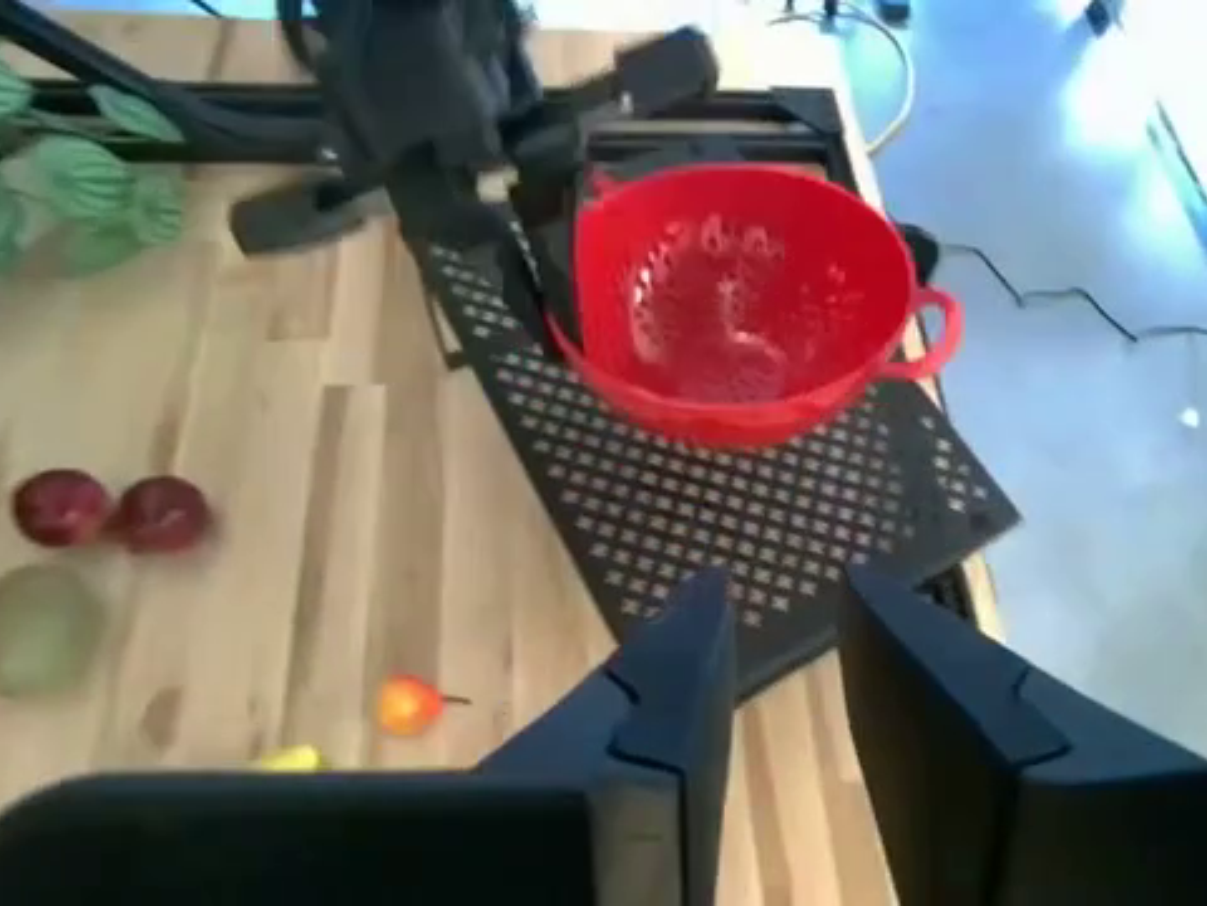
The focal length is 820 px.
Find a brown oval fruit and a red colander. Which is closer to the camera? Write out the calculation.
Brown oval fruit: at (31, 637), depth ≈ 43.6 cm
Red colander: at (750, 298), depth ≈ 39.5 cm
Comparison: 39.5 < 43.6
Closer to the camera: red colander
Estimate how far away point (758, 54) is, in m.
0.80
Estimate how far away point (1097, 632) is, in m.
1.47
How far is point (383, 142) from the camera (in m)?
0.25
